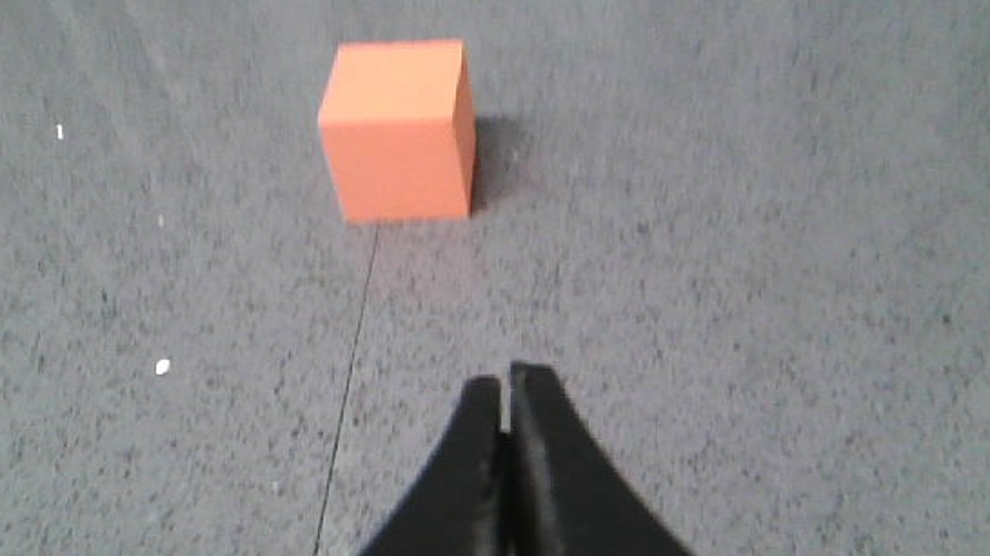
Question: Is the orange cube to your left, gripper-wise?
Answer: yes

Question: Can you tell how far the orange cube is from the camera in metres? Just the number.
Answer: 0.390

